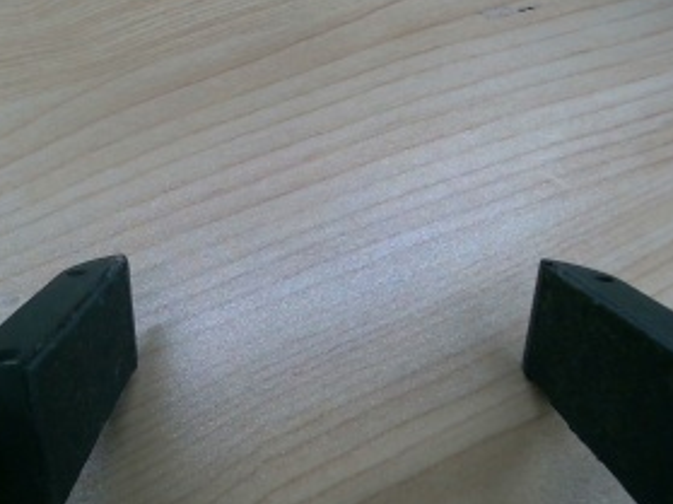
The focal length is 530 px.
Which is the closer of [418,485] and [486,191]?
[418,485]

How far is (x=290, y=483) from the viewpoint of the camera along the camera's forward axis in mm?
92

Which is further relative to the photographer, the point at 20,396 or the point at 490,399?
the point at 490,399

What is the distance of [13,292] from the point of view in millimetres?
106

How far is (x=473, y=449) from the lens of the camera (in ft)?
0.326

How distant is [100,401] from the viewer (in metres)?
0.092

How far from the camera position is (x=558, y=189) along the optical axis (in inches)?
5.40

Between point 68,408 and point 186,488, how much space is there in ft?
0.084

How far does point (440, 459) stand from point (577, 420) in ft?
0.119

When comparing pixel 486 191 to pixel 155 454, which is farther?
pixel 486 191

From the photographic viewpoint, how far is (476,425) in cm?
10.2

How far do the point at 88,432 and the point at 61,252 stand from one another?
4.4 centimetres

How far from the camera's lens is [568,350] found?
4.66 inches

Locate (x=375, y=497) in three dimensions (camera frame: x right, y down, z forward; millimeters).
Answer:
(7, 43, 92)

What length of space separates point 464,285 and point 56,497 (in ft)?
0.291

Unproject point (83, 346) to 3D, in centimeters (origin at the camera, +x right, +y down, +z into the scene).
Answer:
(-4.3, 1.6, 8.5)

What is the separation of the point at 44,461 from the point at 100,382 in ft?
0.067

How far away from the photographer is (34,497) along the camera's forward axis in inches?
2.89

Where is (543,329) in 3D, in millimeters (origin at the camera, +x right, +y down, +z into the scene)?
(50, 19, 134)

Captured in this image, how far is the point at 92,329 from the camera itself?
88 mm
